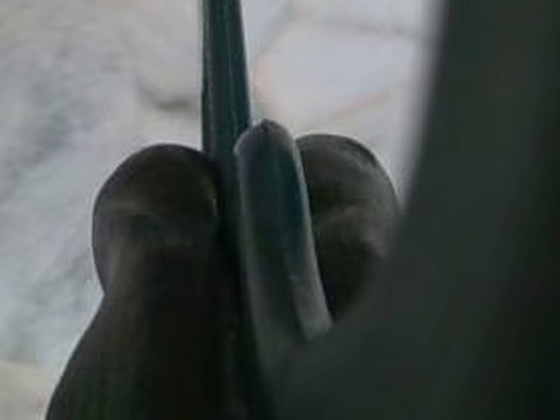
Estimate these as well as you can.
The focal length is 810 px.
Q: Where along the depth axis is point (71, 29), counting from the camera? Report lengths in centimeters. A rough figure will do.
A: 62
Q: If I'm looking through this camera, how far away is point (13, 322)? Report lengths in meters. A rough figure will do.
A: 0.63
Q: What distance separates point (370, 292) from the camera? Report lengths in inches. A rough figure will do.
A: 3
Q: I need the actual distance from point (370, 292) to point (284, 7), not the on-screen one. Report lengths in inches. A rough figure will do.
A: 21
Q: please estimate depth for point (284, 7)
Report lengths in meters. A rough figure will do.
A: 0.61
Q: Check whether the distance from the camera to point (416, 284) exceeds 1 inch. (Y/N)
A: Y
